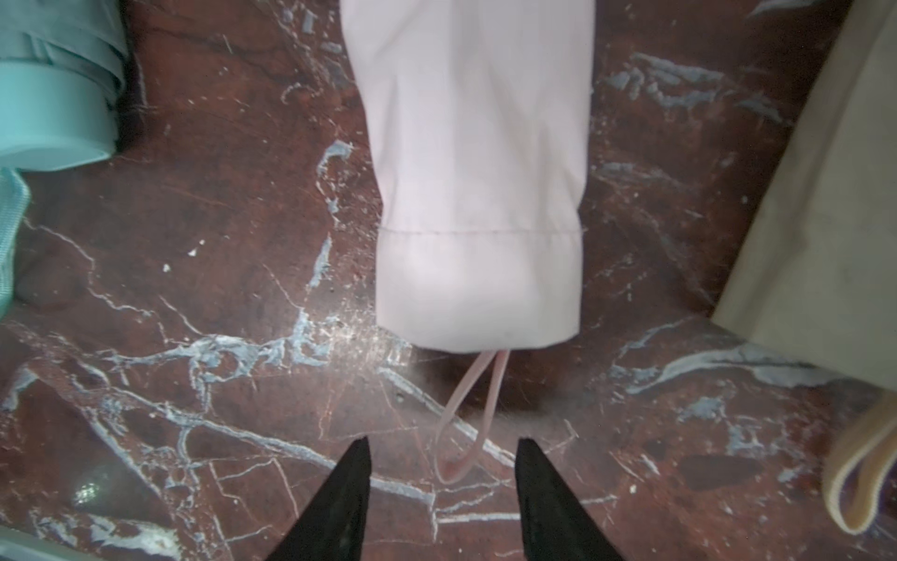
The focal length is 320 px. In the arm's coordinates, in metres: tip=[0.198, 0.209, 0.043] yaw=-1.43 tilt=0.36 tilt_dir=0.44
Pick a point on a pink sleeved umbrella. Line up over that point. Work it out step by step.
Pink sleeved umbrella: pixel (481, 169)
Spot straight below the gripper: (453, 396)
Gap right in the picture: about 0.010 m
Gap up in the picture: about 0.075 m
Picture right, in the arm's axes = (cos(yaw), sin(yaw)) = (cos(-1.43), sin(-1.43)) = (0.140, -0.990)
Picture up, in the arm's axes = (-sin(yaw), cos(yaw)) = (0.990, 0.140)
Move = gap right * picture right + gap up * picture up = 0.010 * (0.140, -0.990) + 0.075 * (0.990, 0.140) = (0.076, 0.001) m
Goal = tip + move = (0.198, 0.209) + (0.076, 0.001) = (0.274, 0.210) m
Distance to move = sqrt(0.076^2 + 0.001^2) = 0.076 m
Lined up before the move (within 0.02 m)? 0.076 >= 0.02, so no
